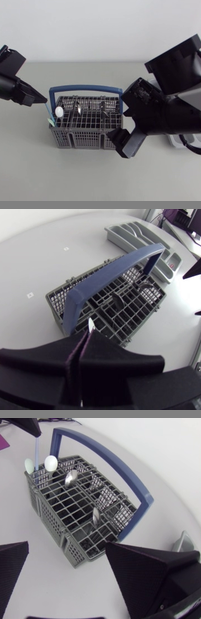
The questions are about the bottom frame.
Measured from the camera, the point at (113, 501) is 25 cm away.
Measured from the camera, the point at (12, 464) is 36 cm away.
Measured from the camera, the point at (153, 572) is 5 cm away.
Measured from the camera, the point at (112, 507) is 23 cm away.
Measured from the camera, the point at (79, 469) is 26 cm away.
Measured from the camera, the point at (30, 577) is 22 cm away.
